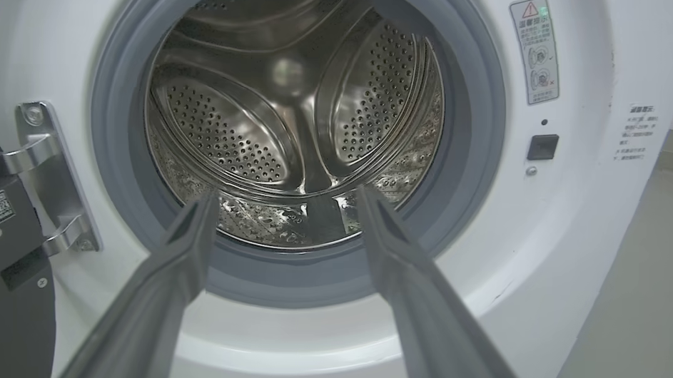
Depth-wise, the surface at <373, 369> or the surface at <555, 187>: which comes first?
surface at <555, 187>

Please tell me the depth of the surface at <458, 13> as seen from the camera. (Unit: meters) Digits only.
0.252

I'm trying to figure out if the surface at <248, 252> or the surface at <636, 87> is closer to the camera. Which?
surface at <636, 87>

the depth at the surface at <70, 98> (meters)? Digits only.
0.242

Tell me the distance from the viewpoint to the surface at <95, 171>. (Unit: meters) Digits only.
0.272

